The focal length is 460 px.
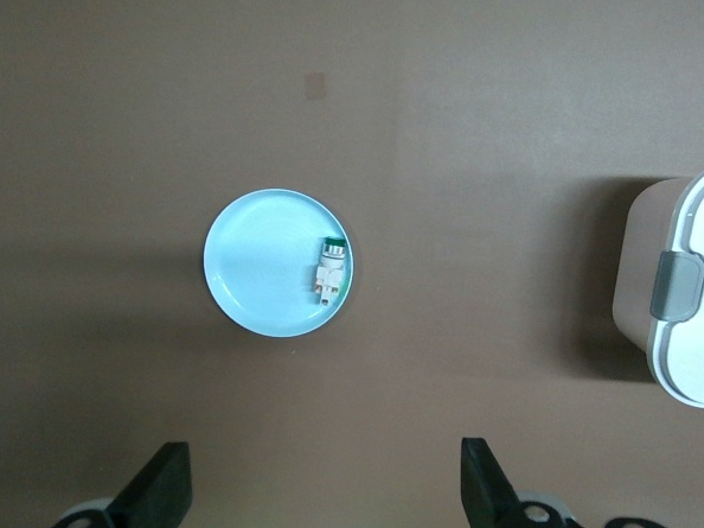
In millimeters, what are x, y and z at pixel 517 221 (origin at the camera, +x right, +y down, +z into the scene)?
(201, -52, 558)

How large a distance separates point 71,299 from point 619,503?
793 millimetres

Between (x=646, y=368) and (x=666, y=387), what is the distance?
0.539ft

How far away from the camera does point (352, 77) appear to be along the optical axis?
0.539m

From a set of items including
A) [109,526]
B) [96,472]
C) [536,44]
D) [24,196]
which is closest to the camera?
[109,526]

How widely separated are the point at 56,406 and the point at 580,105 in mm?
784

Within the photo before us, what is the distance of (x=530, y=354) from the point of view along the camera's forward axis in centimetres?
58.6

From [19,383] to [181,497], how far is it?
2.109 ft

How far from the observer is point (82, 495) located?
0.658 m

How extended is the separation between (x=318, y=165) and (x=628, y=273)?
1.256 ft

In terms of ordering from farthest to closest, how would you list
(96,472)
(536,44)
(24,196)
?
(96,472) → (24,196) → (536,44)

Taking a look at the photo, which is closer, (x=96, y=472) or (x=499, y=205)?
(x=499, y=205)

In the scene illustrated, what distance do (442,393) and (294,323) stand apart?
21.6 centimetres

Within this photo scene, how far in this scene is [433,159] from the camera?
55.1 centimetres

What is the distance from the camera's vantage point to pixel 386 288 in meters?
0.582

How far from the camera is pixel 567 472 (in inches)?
24.11

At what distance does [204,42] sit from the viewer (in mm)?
540

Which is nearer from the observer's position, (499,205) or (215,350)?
(499,205)

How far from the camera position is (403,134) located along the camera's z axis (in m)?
0.547

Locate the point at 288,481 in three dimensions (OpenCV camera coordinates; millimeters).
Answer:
(-89, 306, 637)

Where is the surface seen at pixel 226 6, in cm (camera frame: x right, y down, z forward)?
(-14.3, -29.5, 53.3)

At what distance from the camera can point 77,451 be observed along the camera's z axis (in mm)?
645

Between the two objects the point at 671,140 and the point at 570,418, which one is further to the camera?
the point at 570,418
